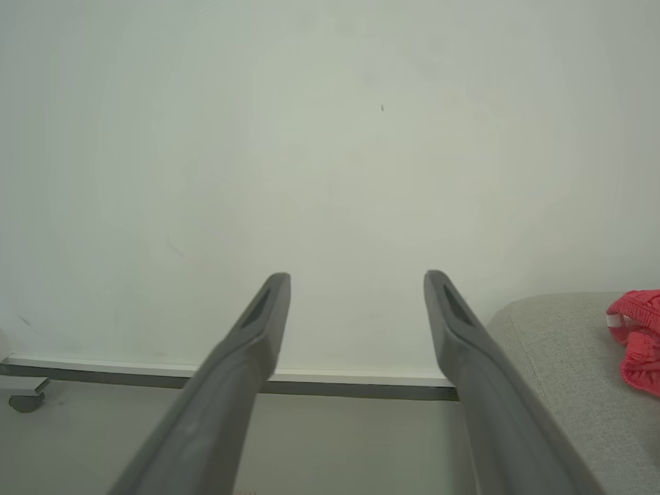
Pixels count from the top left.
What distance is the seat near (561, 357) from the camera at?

338 millimeters

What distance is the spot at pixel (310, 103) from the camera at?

518 millimeters

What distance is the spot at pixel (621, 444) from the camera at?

240 millimeters

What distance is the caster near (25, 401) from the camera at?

789 millimeters

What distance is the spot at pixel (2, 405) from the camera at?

829 millimeters

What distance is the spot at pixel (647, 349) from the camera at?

264 millimeters

